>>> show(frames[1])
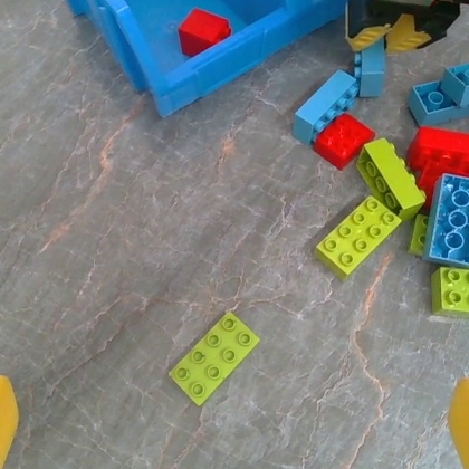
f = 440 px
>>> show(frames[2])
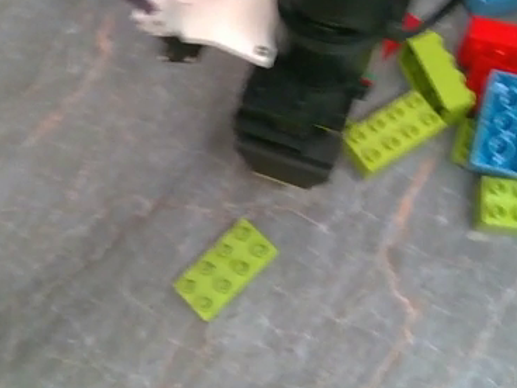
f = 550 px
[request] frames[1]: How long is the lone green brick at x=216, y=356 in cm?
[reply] 6.4cm
